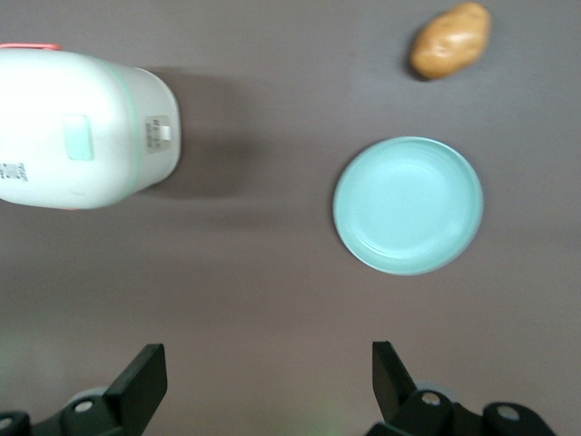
What does the mint-green button at (x=75, y=124) measure across (meters)?
0.025 m
Longest side of the mint-green button at (x=75, y=124) — how long?
(A) 0.043 m
(B) 0.028 m
A
will need to grip the round mint-green plate, how wide is it
(A) 0.111 m
(B) 0.203 m
B
depth of the mint-green button at (x=75, y=124)
(A) 0.193 m
(B) 0.111 m
(C) 0.585 m
(D) 0.336 m
D
i need the depth for the round mint-green plate
(A) 2.231 m
(B) 0.496 m
(C) 0.234 m
(D) 1.052 m
B
